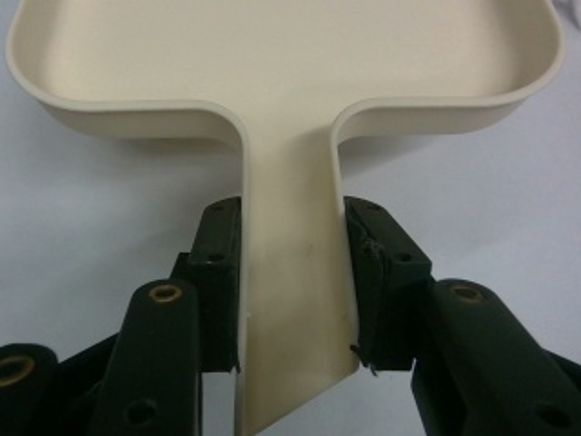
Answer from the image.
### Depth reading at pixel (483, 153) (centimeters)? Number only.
19.4

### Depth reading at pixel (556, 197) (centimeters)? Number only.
18.9

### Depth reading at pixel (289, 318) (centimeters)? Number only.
8.8

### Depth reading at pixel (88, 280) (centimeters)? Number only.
15.3

